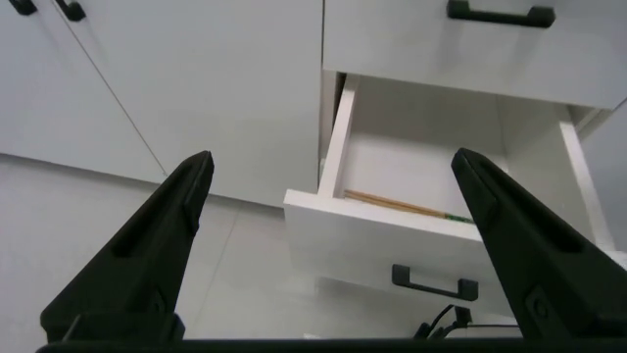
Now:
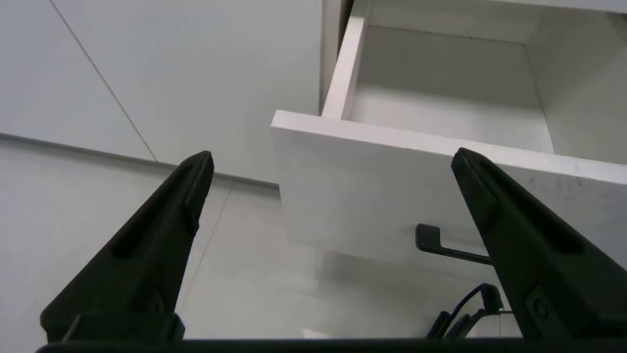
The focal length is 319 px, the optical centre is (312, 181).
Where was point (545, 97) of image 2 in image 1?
[509, 146]
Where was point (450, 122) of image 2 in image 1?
[428, 168]
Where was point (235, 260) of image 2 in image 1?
[244, 275]
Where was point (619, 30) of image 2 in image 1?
[556, 110]
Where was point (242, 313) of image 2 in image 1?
[251, 322]
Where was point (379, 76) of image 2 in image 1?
[370, 124]
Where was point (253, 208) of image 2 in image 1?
[259, 227]
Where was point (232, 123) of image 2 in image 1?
[246, 169]
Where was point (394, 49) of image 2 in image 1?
[384, 97]
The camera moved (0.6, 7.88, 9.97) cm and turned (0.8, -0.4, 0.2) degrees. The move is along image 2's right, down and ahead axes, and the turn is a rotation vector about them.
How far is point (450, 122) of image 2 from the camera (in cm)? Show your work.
Same point in image 1: (428, 168)
Lens distortion: small
With the camera's turn undone = (428, 168) rotated by (-0.8, 0.4, -0.2) degrees = (430, 172)
Disparity in y = 172 - 122 = 50 px
Pixels from centre = 172 - 181 = -9 px
Depth = (focal length · move down - pixels from centre · move ahead) / disparity = (319 · 7.88 - (-9) · 9.97) / 50 = (2513.72 - (-89.73)) / 50 = 2603.45 / 50 = 52.1 cm
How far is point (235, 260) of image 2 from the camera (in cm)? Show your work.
Same point in image 1: (244, 275)
Lens distortion: small
With the camera's turn undone = (244, 275) rotated by (-0.8, 0.4, -0.2) degrees = (246, 280)
Disparity in y = 280 - 260 = 20 px
Pixels from centre = 280 - 181 = 99 px
Depth = (focal length · move down - pixels from centre · move ahead) / disparity = (319 · 7.88 - 99 · 9.97) / 20 = (2513.72 - 987.03) / 20 = 1526.69 / 20 = 76.3 cm
